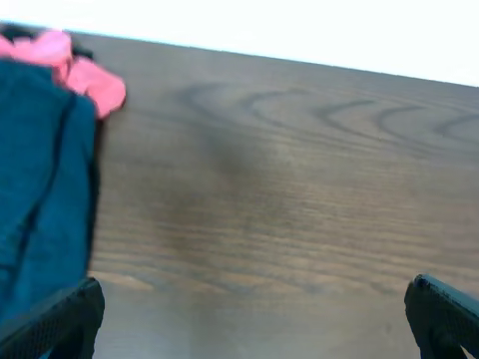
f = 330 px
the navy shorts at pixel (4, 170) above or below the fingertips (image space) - above
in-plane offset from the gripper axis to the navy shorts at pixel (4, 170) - left: 24.6cm, then down: 5.7cm
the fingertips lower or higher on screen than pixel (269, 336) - higher
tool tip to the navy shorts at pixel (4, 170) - 33.0cm
